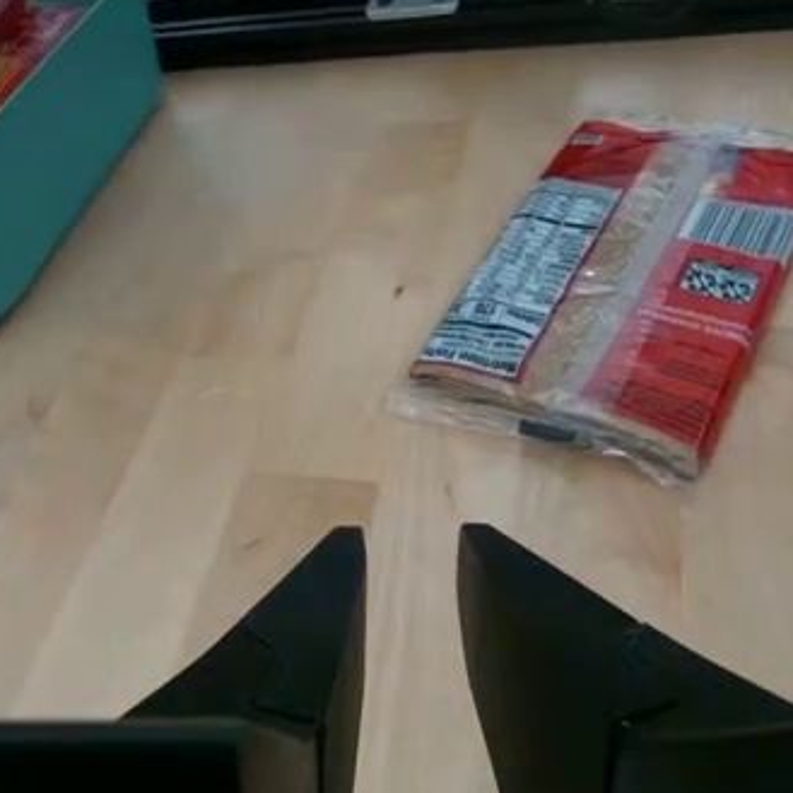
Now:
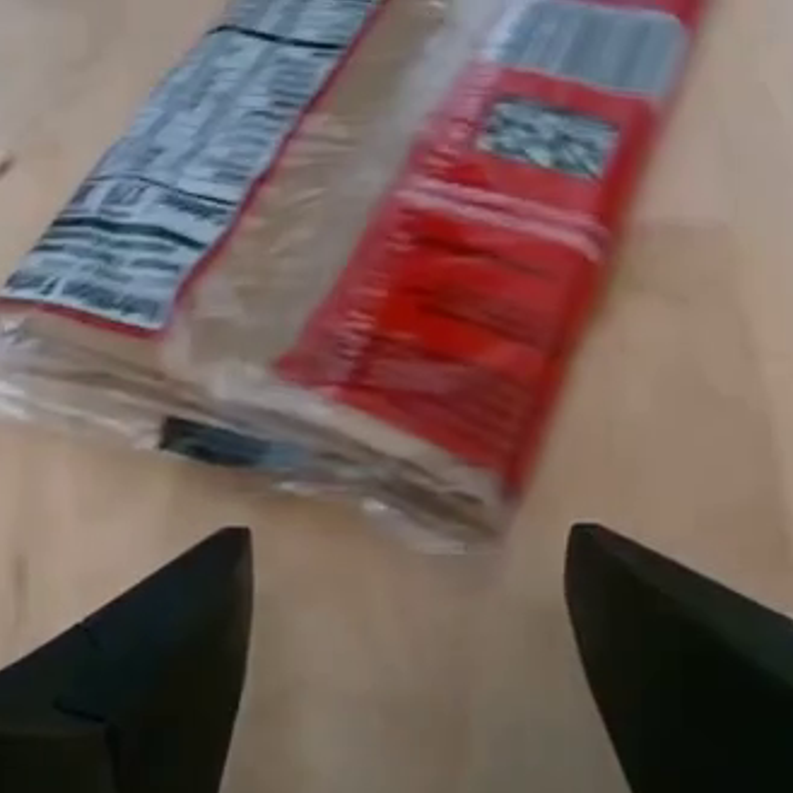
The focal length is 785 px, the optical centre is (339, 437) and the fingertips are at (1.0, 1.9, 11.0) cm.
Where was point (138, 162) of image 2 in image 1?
[488, 291]
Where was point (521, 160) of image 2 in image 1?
[705, 294]
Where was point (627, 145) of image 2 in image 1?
[767, 286]
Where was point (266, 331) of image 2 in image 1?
[572, 378]
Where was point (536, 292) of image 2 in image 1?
[714, 363]
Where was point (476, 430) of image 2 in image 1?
[684, 426]
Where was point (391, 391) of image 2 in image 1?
[639, 408]
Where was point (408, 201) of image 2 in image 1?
[643, 315]
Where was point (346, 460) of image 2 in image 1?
[616, 440]
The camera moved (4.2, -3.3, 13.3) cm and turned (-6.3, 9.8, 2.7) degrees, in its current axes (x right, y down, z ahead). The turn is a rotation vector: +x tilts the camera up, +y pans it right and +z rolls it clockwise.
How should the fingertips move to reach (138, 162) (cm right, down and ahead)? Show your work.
Same point in image 1: (488, 291)
Lens distortion: small
Corrected for the turn = (488, 291) rotated by (6.3, -9.8, -2.7) degrees = (345, 199)
Shift in x = 345 - 138 = 207 px
Pixels from centre = 345 - 339 = 6 px
Depth = (focal length * move right - pixels from centre * move ahead) / shift = (785 * 4.2 - 6 * 13.3) / 207 = (3297 - 79.8) / 207 = 3217.2 / 207 = 15.5 cm
Right of the camera = (x - centre x) * depth / focal length = (138 - 339) * 15.5 / 785 = -4.0 cm
Down from the camera = (y - centre y) * depth / focal length = (162 - 437) * 15.5 / 785 = -5.4 cm
Offset = (right, down, depth) - fingertips = (-4.0, -5.4, 15.5) - (1.0, 1.9, 11.0) = (-5.0, -7.3, 4.5) cm
Is that point where the fingertips would close? no
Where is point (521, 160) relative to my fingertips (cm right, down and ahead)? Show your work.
Same point in image 1: (705, 294)
Lens distortion: small
Corrected for the turn = (705, 294) rotated by (6.3, -9.8, -2.7) degrees = (551, 201)
Shift in y = 201 - 160 = 41 px
Pixels from centre = 201 - 437 = -236 px
Depth = (focal length * move down - pixels from centre * move ahead) / shift = (785 * (-3.3) - (-236) * 13.3) / 41 = (-2590.5 - (-3138.8)) / 41 = 548.3 / 41 = 13.4 cm
Right of the camera = (x - centre x) * depth / focal length = (521 - 339) * 13.4 / 785 = 3.1 cm
Down from the camera = (y - centre y) * depth / focal length = (160 - 437) * 13.4 / 785 = -4.7 cm
Offset = (right, down, depth) - fingertips = (3.1, -4.7, 13.4) - (1.0, 1.9, 11.0) = (2.1, -6.6, 2.4) cm
Is that point where the fingertips would close? no
